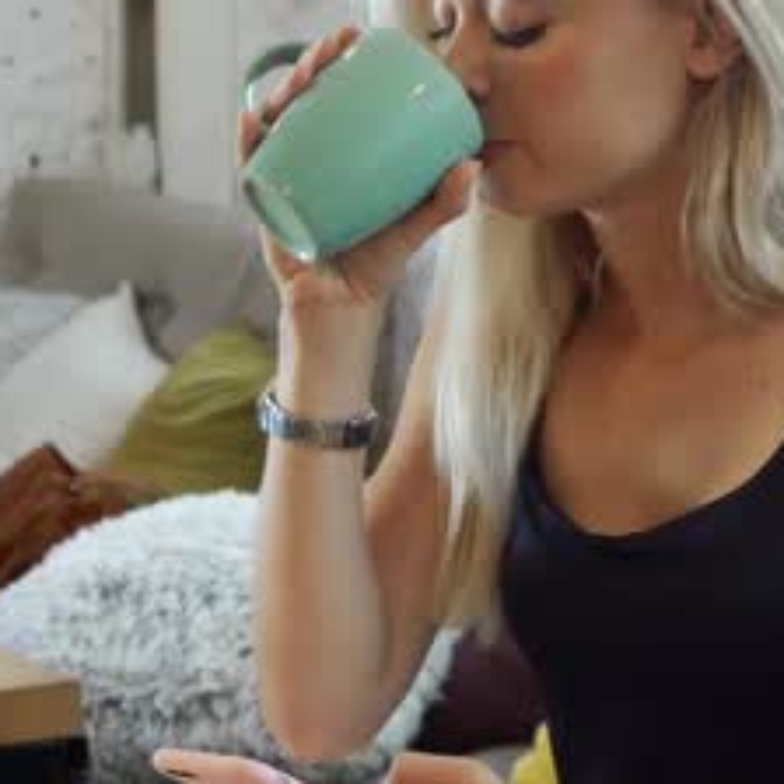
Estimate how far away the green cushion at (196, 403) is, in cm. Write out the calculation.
Endpoints: (98, 465), (263, 465)
Physical size ≈ 21.8 cm
Size in pixels = 263 − 98 = 165 px
Focal length ≈ 2610 px
Depth = focal length × physical size ÷ size in pixels = 2610 × 21.8 ÷ 165 = 344.8 cm
